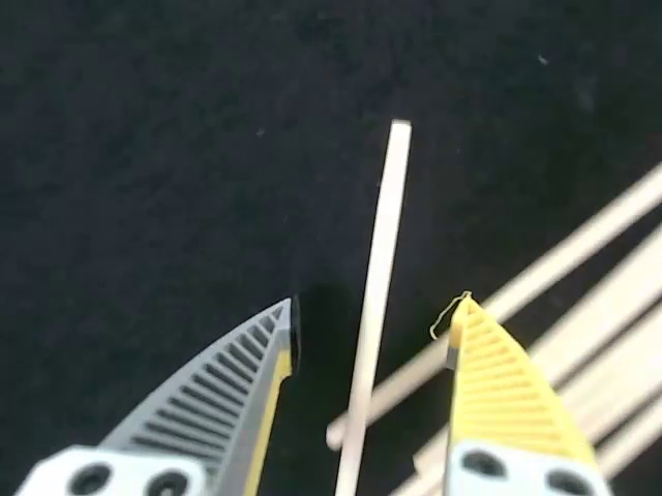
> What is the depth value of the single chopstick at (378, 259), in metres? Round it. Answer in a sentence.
The single chopstick at (378, 259) appears at a camera distance of 0.13 metres.
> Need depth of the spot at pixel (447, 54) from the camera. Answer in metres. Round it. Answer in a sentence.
The camera sees the spot at pixel (447, 54) at a depth of 0.12 metres.
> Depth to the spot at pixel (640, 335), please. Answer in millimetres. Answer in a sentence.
In camera coordinates, the spot at pixel (640, 335) has a depth of 138 millimetres.
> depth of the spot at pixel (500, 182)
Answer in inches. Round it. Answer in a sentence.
The spot at pixel (500, 182) appears at a camera distance of 5 inches.
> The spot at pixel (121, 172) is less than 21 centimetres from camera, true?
Yes
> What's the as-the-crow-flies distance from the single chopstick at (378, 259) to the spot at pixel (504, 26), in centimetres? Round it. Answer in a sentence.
Going straight from the single chopstick at (378, 259) to the spot at pixel (504, 26) covers 7 centimetres.
